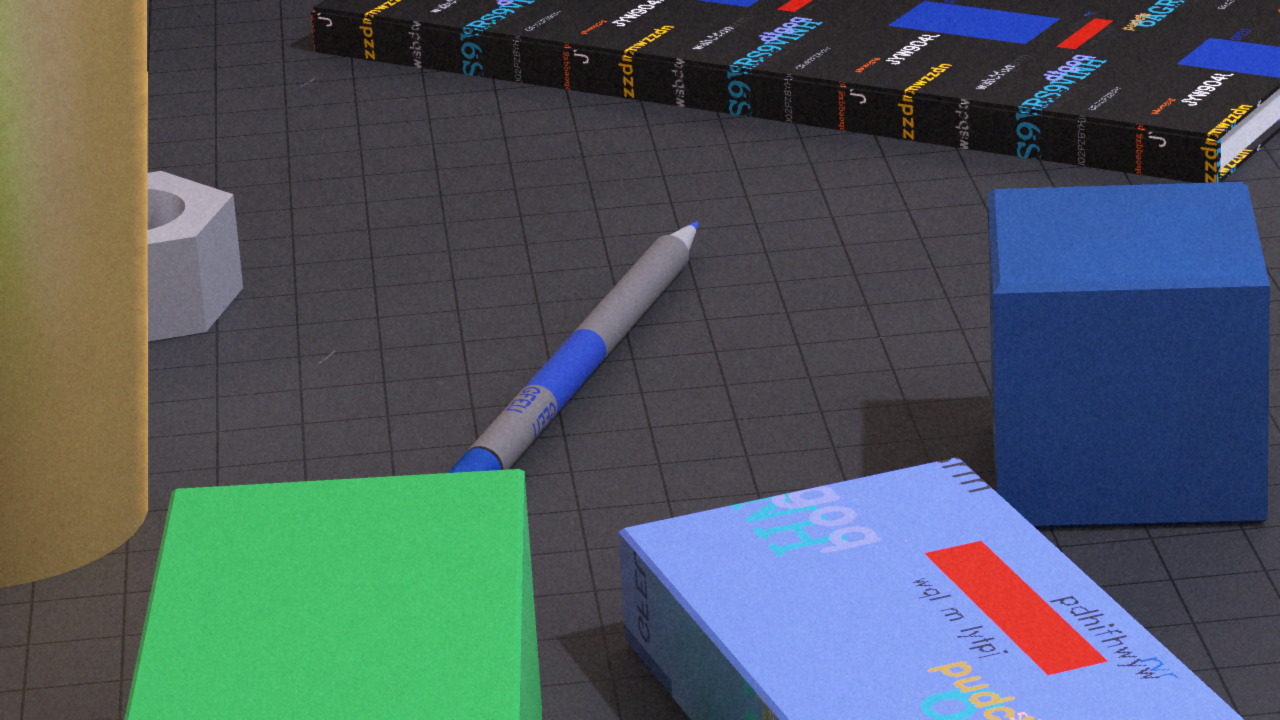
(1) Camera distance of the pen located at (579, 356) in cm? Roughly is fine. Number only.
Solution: 73
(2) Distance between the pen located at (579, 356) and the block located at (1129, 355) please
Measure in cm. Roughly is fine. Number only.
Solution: 12
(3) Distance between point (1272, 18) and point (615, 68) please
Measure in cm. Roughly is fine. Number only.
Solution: 15
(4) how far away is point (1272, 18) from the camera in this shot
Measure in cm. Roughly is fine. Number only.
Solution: 87
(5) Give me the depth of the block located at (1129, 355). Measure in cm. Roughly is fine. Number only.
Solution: 66
